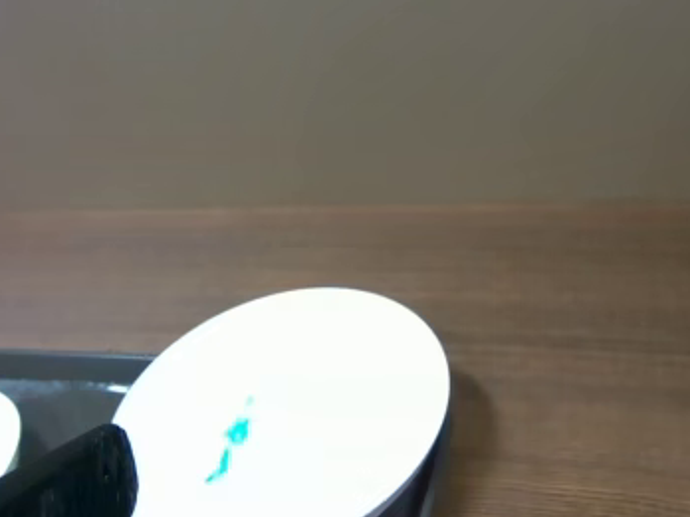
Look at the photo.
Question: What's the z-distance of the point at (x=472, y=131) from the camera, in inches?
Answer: About 23.2 in

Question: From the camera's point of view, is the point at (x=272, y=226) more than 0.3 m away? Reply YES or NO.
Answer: YES

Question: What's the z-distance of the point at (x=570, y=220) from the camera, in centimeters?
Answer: About 55.8 cm

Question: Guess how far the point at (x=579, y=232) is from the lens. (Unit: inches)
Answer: About 21.1 in

